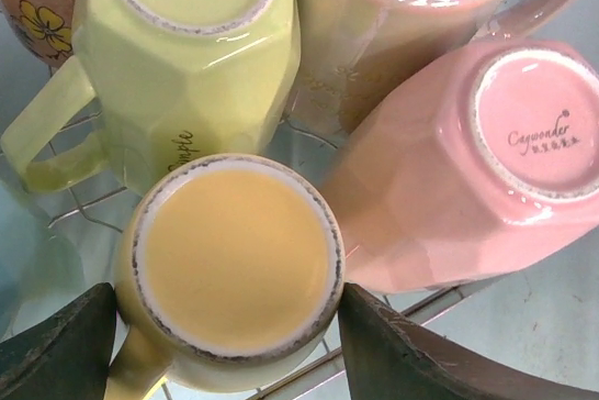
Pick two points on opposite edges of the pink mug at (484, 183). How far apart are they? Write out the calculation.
Real span ≈ 7.0 cm
Edge pixels: (450, 53), (508, 272)
Apparent span = sqrt((508 - 450)^2 + (272 - 53)^2) = 227 px
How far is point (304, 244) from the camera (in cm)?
11.8
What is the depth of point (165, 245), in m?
0.113
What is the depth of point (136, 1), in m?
0.124
